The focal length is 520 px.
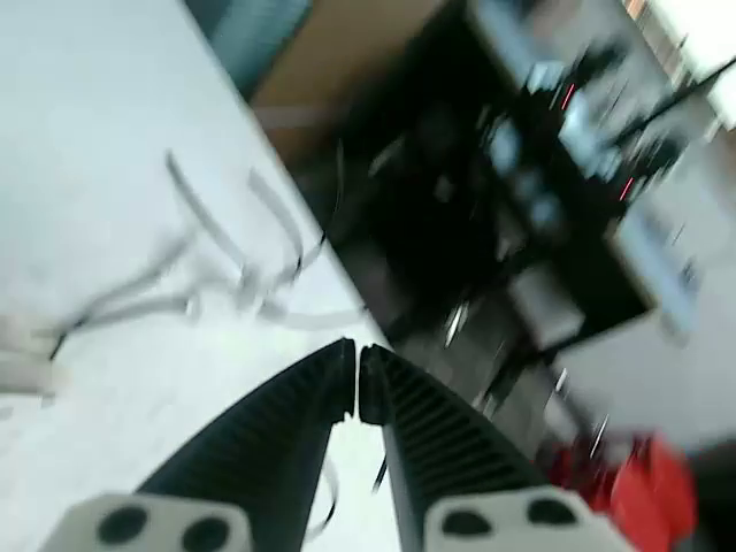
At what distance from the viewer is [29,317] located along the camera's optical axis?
0.339m

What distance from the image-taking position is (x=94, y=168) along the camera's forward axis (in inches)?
16.46

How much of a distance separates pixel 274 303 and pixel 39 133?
0.229 metres

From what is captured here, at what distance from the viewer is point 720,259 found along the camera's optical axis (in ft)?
6.282

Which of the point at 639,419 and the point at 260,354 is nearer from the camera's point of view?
the point at 260,354

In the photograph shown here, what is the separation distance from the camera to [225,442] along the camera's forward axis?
9.5cm

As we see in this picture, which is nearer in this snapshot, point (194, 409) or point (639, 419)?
point (194, 409)

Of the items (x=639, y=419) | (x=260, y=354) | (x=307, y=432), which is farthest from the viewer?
(x=639, y=419)

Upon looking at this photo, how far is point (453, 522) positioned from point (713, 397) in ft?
7.874

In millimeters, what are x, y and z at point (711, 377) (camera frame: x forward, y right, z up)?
(2036, 1300, -397)

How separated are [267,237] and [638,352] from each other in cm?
206.4

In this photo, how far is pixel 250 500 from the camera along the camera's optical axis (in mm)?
81

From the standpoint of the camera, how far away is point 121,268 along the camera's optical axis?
15.66 inches

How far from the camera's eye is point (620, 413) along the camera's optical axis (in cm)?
225.6

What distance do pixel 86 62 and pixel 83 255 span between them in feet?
0.627

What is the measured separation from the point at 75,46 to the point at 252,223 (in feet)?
0.698

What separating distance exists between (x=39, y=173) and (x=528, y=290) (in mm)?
2054

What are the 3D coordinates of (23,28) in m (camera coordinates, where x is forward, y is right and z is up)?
(0.424, -0.293, 0.205)

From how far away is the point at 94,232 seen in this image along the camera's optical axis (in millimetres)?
396

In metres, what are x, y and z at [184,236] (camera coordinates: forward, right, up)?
(0.449, -0.168, 0.035)

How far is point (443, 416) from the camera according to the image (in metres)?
0.106

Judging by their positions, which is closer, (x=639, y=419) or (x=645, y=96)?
(x=645, y=96)

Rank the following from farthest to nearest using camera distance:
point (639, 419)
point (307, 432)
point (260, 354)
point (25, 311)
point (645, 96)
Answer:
point (639, 419), point (645, 96), point (260, 354), point (25, 311), point (307, 432)
